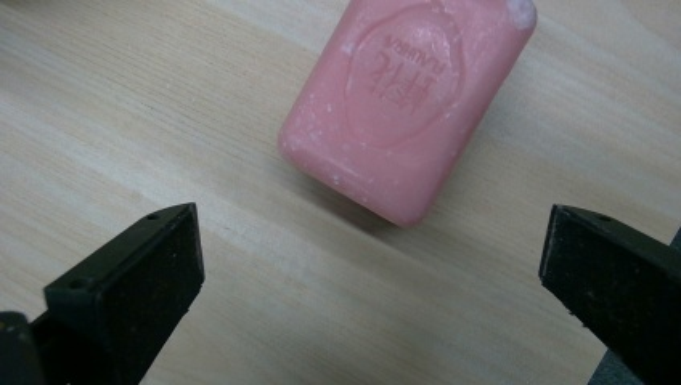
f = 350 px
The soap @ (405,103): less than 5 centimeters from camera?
Nope.
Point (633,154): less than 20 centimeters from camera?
Yep.
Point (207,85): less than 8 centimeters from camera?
Nope.
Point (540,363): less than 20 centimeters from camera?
Yep.
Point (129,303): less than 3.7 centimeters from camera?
Nope.
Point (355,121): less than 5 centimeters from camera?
Nope.
